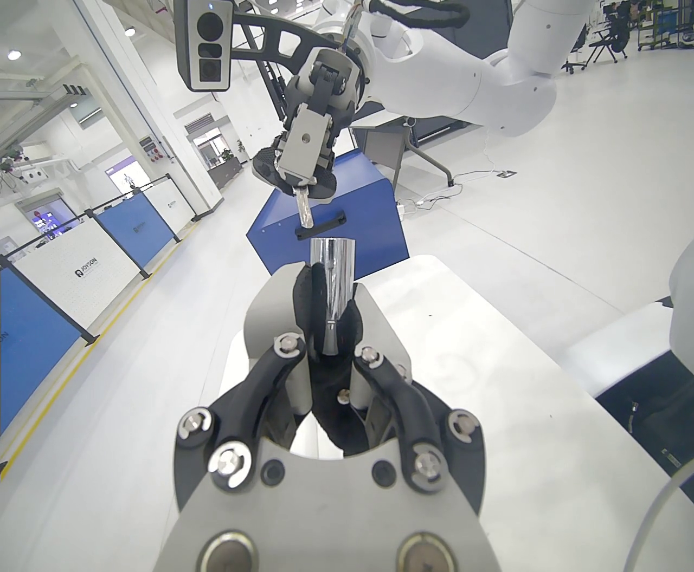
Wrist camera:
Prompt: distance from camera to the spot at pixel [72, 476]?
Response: Approximately 1.34 meters.

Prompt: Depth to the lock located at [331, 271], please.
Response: Maybe 0.11 meters.

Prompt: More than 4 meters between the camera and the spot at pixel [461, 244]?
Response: Nope

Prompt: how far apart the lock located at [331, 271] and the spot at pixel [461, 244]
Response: About 1.86 meters apart.

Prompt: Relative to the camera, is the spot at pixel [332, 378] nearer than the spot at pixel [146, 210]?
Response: Yep

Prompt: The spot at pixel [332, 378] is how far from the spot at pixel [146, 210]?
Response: 5.72 meters or so.

